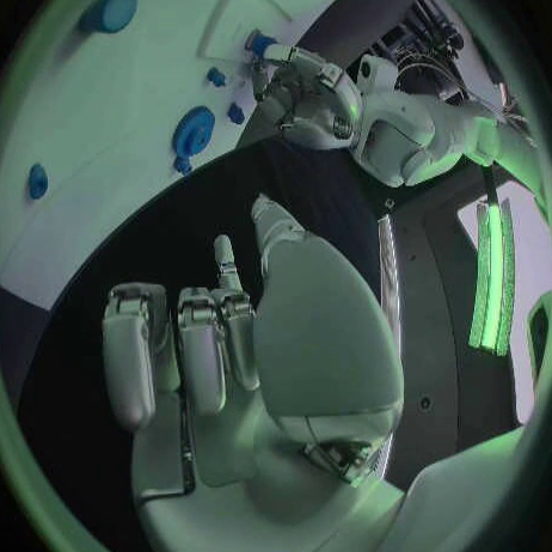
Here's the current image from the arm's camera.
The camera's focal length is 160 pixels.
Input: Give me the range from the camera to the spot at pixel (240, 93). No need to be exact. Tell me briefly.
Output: 7 inches or so.
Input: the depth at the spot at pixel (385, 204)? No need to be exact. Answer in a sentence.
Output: It's about 84 inches away.
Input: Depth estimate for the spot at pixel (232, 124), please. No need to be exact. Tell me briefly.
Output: 9 inches, roughly.
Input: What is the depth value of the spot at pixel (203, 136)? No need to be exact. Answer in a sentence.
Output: The depth is 6 inches.
